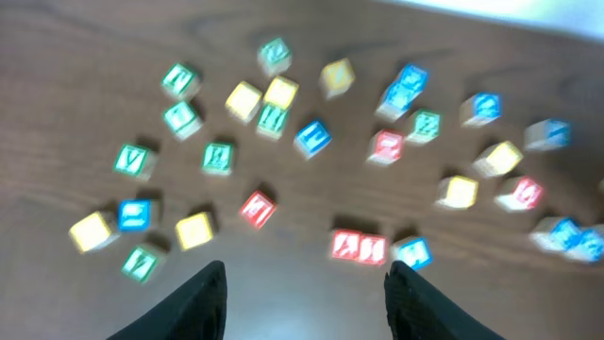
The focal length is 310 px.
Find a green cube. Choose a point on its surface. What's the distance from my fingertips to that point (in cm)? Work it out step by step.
Where the fingertips would meet: at (301, 278), depth ~ 9.5 cm
Green cube: at (217, 161), depth ~ 34.7 cm
Forward = object depth - fingertip depth = 34.7 - 9.5 = 25.2 cm
Right of the fingertips ~ -9.7 cm
Down from the fingertips ~ -4.3 cm
Straight-line distance = sqrt(forward**2 + right**2 + down**2) = sqrt(25.2**2 + (-9.7)**2 + (-4.3)**2) = 27.3 cm
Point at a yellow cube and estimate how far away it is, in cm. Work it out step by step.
Position in the image: (279, 94)
Opposite edges: (275, 104), (286, 79)
Size in the image = sqrt((286 - 275)**2 + (104 - 79)**2) = 27 px
Actual size ~ 3.4 cm
Depth = focal length * actual size / size in the image = 310 * 3.4 / 27 = 39.0 cm
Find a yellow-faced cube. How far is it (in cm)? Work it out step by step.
Position in the image: (242, 104)
Opposite edges: (235, 115), (254, 88)
Size in the image = sqrt((254 - 235)**2 + (115 - 88)**2) = 33 px
Actual size ~ 4.0 cm
Depth = focal length * actual size / size in the image = 310 * 4.0 / 33 = 37.6 cm
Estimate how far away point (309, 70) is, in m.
0.407
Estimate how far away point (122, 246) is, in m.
0.351
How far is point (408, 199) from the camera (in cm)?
39.0
